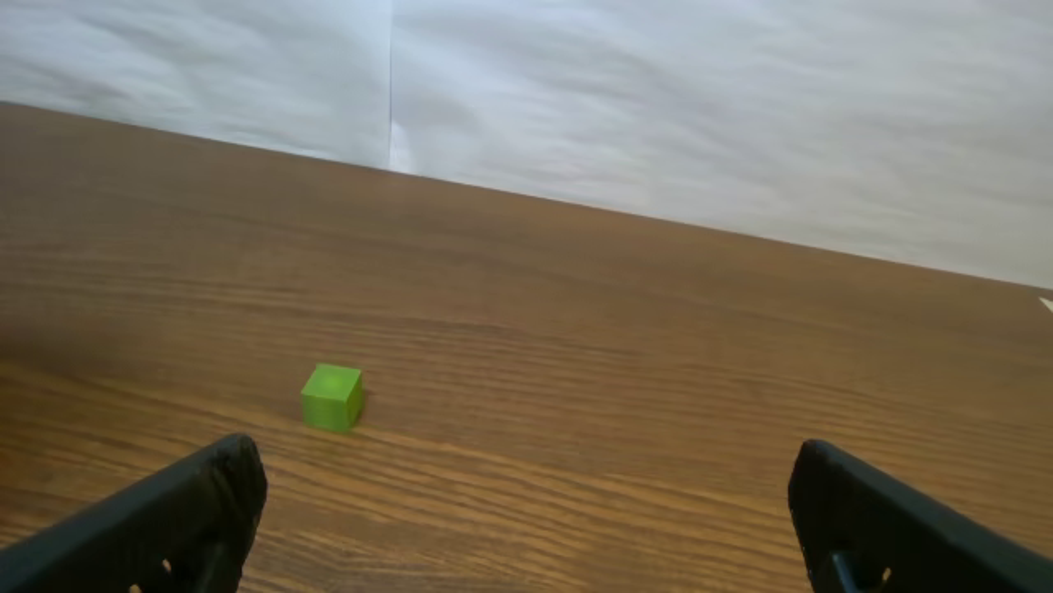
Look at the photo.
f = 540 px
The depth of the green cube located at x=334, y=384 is 31.2 centimetres.
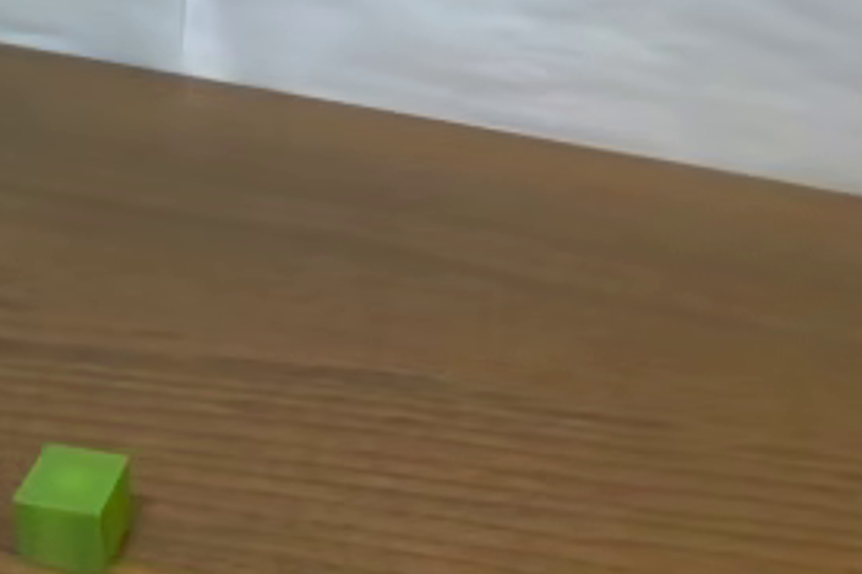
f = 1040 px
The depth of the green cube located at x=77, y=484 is 31.2 centimetres.
